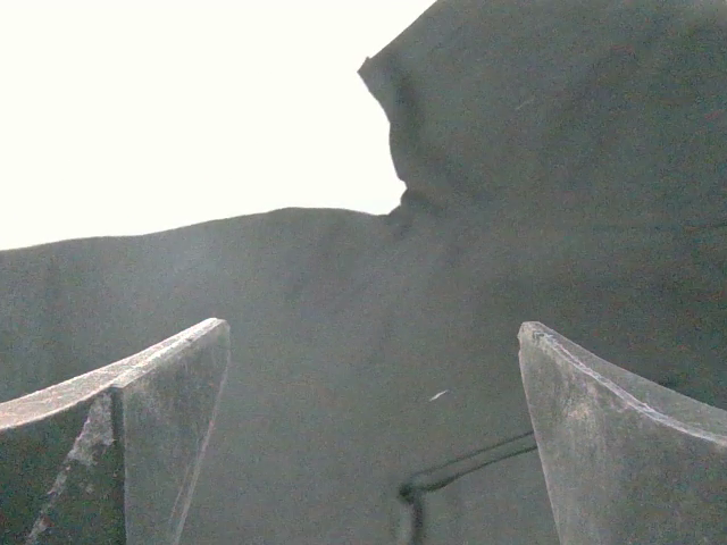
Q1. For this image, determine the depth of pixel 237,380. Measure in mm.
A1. 338

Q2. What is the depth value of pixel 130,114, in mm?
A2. 370

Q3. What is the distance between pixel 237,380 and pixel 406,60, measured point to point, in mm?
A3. 231

